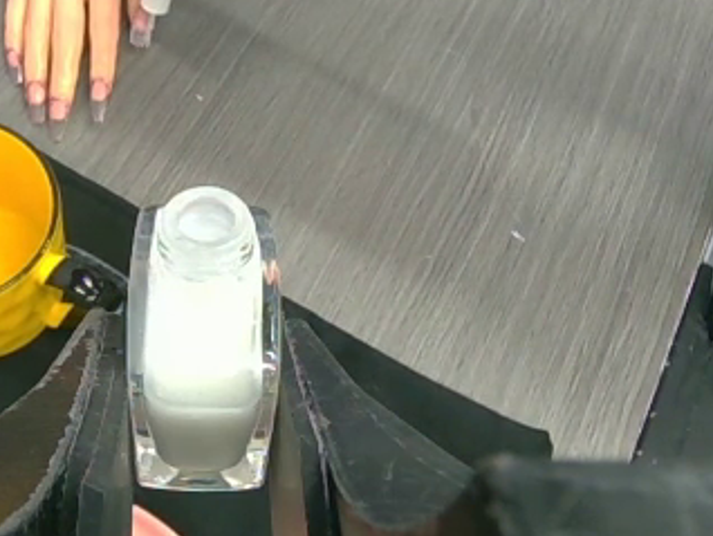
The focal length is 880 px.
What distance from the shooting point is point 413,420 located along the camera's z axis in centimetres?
43.1

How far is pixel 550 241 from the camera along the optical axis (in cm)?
50.4

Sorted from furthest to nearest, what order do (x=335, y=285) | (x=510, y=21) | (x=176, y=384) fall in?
(x=510, y=21), (x=335, y=285), (x=176, y=384)

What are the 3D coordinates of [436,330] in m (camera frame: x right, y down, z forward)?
(0.039, 0.032, 0.467)

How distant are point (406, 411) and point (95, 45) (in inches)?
10.08

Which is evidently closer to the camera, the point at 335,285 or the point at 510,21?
the point at 335,285

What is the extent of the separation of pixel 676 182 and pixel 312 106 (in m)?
0.215

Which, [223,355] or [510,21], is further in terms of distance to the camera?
[510,21]

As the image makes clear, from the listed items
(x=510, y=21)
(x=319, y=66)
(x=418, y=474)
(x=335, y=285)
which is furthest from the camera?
(x=510, y=21)

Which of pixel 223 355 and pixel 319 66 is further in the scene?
pixel 319 66

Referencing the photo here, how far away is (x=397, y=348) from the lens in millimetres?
458

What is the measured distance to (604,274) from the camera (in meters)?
0.503

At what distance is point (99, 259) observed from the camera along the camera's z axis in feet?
1.419

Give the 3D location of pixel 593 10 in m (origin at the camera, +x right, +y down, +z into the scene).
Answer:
(0.149, -0.166, 0.583)

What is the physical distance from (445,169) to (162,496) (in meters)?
0.239

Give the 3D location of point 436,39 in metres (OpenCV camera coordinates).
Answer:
(0.048, -0.141, 0.547)

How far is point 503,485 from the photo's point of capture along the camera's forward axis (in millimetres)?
40

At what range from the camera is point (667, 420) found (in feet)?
1.557

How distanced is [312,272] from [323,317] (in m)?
0.025

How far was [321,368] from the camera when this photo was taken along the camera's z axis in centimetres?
11.9

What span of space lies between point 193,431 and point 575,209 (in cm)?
42.8

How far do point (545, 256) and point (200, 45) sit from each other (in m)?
0.229

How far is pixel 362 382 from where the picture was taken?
43.7 cm
